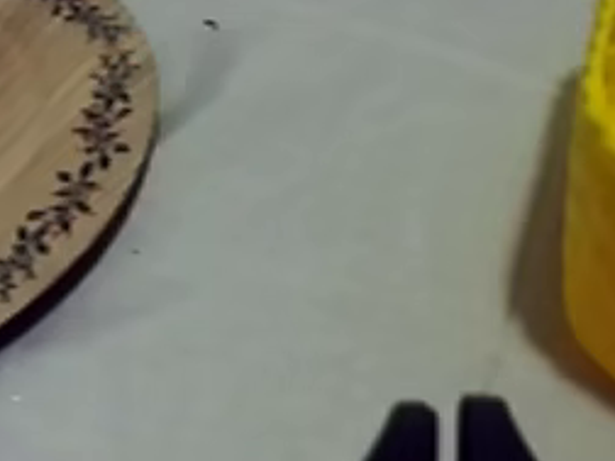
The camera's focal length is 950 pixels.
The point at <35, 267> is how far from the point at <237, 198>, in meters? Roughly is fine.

0.09 meters

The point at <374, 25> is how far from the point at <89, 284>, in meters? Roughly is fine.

0.21 meters

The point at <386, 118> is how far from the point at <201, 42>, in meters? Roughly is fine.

0.10 meters

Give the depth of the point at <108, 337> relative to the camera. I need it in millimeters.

324 millimeters

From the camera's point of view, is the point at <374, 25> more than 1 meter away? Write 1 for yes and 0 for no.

0

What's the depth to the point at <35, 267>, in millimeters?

330 millimeters

